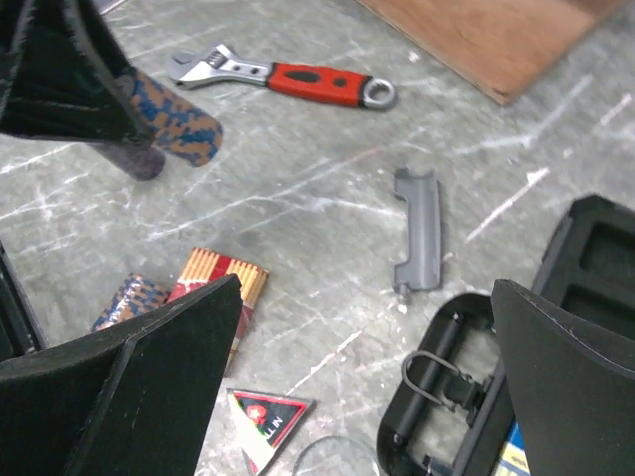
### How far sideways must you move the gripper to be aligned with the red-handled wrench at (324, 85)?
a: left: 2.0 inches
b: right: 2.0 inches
a

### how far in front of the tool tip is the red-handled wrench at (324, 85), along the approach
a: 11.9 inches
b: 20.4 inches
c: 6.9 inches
a

